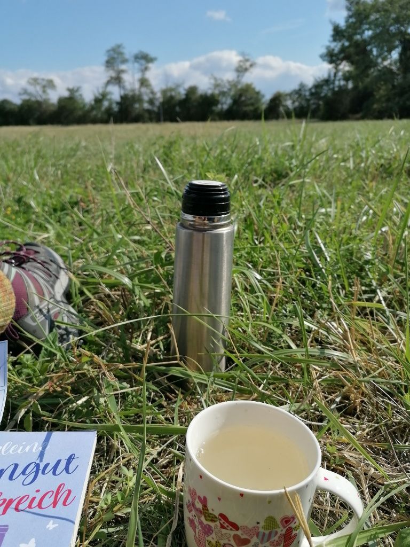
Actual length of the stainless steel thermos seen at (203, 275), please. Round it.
About 8 inches.

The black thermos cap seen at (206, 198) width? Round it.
About 2 inches.

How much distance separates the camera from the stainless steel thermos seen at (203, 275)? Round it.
About 27 inches.

